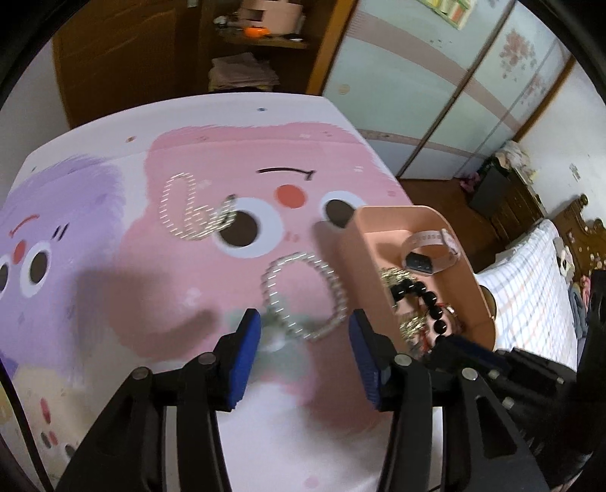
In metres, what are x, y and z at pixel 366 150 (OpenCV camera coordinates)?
(0.102, -0.167, 0.331)

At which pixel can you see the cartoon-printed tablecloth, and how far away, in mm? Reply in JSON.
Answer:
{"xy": [151, 288], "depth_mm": 163}

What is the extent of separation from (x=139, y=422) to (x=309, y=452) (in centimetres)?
14.6

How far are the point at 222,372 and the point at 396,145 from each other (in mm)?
1349

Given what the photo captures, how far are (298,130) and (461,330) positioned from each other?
0.34 m

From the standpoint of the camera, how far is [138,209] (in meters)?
0.19

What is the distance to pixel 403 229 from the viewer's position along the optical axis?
255mm

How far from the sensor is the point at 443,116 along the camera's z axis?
3.113 feet

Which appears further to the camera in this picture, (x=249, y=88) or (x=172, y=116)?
(x=249, y=88)

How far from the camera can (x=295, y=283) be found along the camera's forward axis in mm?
198

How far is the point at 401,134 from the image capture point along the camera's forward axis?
1.03 meters

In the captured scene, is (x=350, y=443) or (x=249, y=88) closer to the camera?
(x=350, y=443)

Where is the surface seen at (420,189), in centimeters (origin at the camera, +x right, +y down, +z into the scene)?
(85.9, -48.6, 148.6)

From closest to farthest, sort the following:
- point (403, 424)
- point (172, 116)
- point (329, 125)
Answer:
point (403, 424) → point (172, 116) → point (329, 125)

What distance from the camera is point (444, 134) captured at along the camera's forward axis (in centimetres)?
110.2

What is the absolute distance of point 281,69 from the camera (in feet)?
2.54

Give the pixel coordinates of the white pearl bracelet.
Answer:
(303, 295)

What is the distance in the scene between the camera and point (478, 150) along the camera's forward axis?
1.36m

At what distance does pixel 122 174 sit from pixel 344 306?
0.940ft
